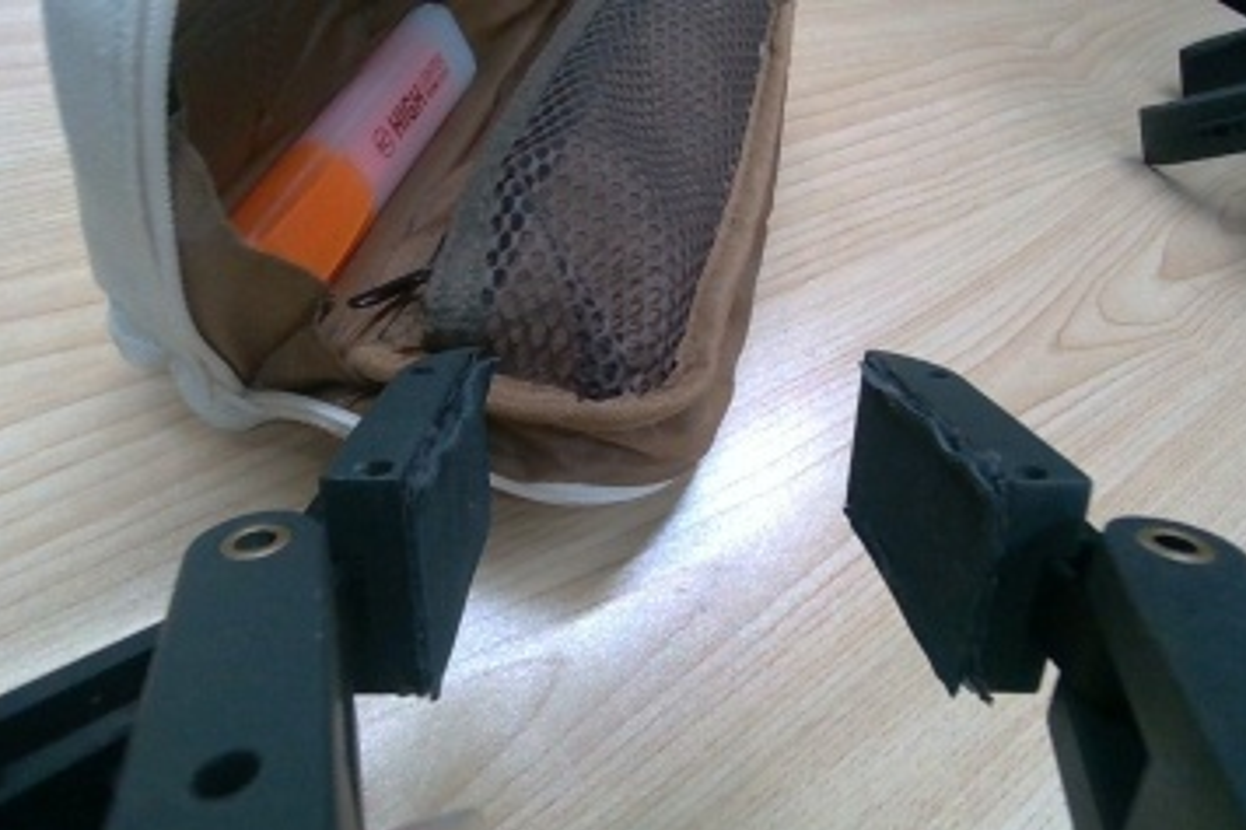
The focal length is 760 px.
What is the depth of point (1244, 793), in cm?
4.7
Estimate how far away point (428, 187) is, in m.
0.204
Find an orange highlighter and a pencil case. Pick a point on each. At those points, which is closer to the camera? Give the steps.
Orange highlighter: at (306, 215), depth ≈ 16.5 cm
Pencil case: at (558, 250), depth ≈ 14.1 cm
Compare the depths: 14.1 < 16.5
Closer to the camera: pencil case
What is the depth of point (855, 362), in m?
0.212
